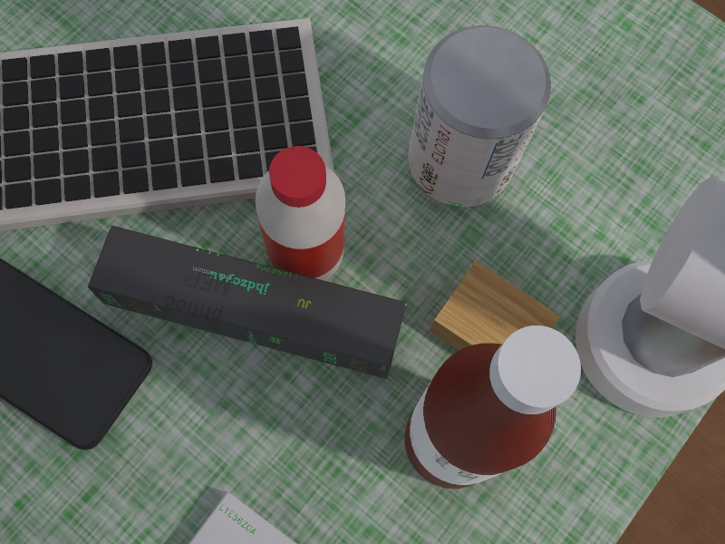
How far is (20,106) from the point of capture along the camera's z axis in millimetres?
559

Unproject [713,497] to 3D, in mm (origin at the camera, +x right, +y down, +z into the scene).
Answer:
(568, 364, 1332)

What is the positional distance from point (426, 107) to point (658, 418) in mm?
246

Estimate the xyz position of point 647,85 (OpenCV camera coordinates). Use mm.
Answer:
(207, -135, 599)

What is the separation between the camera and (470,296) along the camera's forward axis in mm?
516

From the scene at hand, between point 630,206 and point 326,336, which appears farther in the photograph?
point 630,206

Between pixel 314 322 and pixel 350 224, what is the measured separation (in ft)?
0.296

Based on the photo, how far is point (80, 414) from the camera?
50.5 centimetres

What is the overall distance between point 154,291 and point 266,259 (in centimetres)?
8.2

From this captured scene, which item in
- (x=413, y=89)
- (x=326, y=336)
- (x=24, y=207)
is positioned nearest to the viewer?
(x=326, y=336)

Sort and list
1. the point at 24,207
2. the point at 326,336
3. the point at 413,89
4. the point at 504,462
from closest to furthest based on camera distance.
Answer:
the point at 504,462 → the point at 326,336 → the point at 24,207 → the point at 413,89

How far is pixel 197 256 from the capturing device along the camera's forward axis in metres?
0.507

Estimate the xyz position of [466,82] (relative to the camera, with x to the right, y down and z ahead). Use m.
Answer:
(0.059, -0.108, 0.470)

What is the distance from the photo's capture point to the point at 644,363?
1.619 ft

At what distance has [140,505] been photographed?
498 mm

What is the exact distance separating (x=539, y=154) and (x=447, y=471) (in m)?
0.253

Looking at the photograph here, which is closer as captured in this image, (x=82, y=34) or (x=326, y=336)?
(x=326, y=336)

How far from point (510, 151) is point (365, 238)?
0.391 feet

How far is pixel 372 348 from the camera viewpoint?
493 millimetres

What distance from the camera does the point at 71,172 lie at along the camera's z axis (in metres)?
0.545

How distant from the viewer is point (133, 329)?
1.743 ft

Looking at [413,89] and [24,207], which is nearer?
[24,207]

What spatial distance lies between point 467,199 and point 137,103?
233mm
